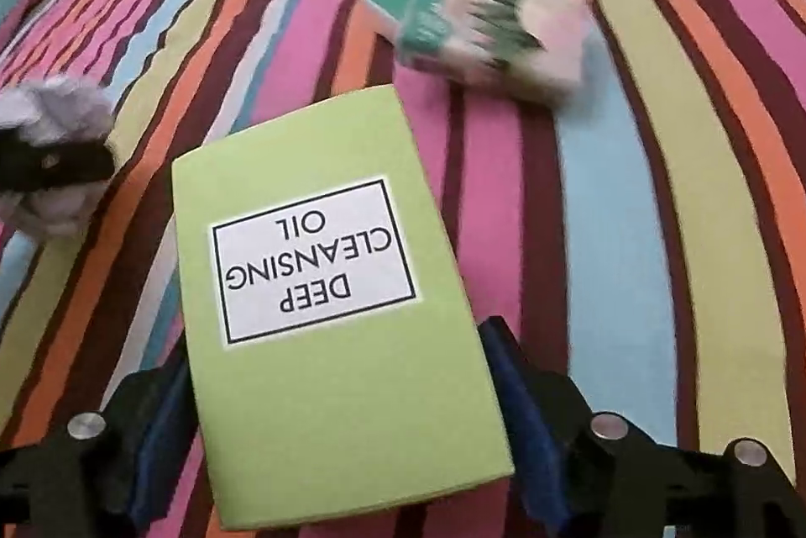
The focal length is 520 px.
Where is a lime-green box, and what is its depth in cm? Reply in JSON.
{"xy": [338, 401], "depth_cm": 8.8}
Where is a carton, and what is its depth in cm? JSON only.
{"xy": [485, 35], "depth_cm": 18.3}
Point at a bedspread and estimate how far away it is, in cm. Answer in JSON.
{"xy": [758, 191], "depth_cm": 13.7}
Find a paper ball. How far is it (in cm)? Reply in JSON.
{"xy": [52, 115], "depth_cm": 18.3}
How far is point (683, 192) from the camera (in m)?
0.147
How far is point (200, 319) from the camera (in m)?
0.100
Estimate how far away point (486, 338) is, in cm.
10.5
